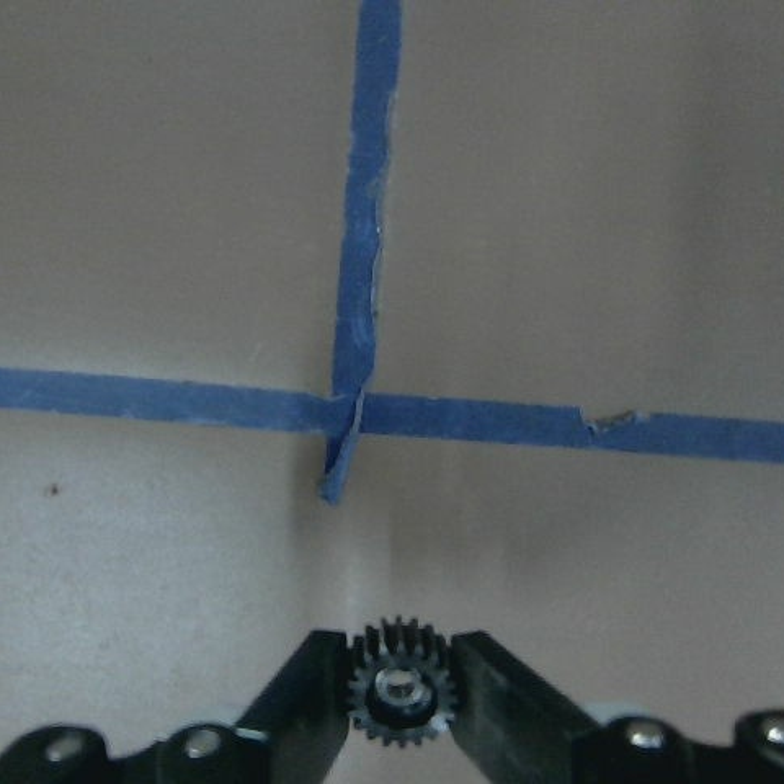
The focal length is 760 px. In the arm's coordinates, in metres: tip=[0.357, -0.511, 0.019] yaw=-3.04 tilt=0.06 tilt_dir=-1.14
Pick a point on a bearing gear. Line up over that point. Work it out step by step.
Bearing gear: pixel (404, 690)
Where the gripper would land: (390, 618)
Offset right in the image ~ 0.001 m
Offset up in the image ~ 0.006 m (measured in the arm's xy plane; from this camera angle, the point appears below the landing spot)
Image right, in the arm's axes = (cos(yaw), sin(yaw)) = (cos(-3.04), sin(-3.04)) = (-0.995, -0.101)
Image up, in the arm's axes = (-sin(yaw), cos(yaw)) = (0.101, -0.995)
Move = offset right * image right + offset up * image up = 0.001 * (-0.995, -0.101) + 0.006 * (0.101, -0.995) = (0.000, -0.006) m
New position = tip + move = (0.357, -0.511) + (0.000, -0.006) = (0.357, -0.517) m
Distance to move = sqrt(0.000**2 + (-0.006)**2) = 0.006 m
Lined up already (within 0.02 m)? 0.006 < 0.02, so yes
